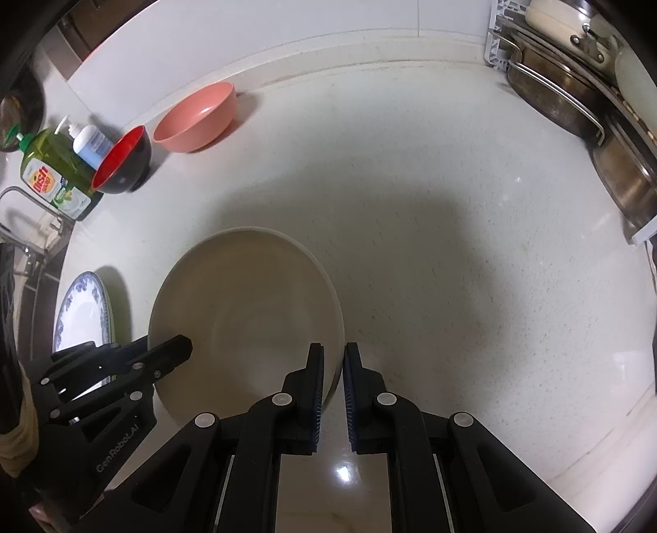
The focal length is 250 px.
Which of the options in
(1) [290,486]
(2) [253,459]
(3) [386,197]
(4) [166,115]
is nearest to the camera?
(2) [253,459]

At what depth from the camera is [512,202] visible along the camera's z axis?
0.180m

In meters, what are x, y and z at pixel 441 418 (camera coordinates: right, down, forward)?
(0.036, 0.045, 0.069)

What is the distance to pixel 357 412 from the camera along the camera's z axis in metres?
0.073

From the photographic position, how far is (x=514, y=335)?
0.481 ft

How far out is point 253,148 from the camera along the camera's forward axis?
0.253 metres

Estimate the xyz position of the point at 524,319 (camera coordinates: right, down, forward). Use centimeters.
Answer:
(14.4, 2.8, 14.8)

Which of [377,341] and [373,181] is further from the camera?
[373,181]

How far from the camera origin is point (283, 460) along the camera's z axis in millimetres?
144

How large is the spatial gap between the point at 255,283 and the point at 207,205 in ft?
0.445

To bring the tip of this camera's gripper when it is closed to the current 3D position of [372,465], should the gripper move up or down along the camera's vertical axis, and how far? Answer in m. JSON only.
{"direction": "down", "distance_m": 0.086}

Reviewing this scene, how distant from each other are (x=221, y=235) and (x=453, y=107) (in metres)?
0.300

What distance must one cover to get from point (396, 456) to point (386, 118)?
0.297 metres

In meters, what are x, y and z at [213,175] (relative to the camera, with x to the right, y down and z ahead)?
(-0.136, -0.122, 0.250)

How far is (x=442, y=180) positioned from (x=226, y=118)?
257mm

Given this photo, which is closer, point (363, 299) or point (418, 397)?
point (418, 397)

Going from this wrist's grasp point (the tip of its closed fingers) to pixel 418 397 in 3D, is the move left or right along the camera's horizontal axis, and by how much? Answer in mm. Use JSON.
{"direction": "right", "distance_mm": 55}

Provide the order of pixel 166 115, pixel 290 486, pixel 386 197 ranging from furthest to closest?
1. pixel 166 115
2. pixel 386 197
3. pixel 290 486

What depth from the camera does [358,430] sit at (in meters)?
0.068

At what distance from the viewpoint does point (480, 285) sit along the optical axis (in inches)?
6.44

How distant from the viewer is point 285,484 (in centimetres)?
13.7

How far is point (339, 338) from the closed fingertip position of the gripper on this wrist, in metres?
0.019

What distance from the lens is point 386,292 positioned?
174mm

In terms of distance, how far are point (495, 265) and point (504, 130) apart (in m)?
0.192

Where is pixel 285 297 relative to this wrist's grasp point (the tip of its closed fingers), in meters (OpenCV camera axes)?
(-0.031, -0.026, 0.030)

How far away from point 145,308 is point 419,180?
292 millimetres

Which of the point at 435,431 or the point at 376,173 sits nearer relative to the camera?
the point at 435,431
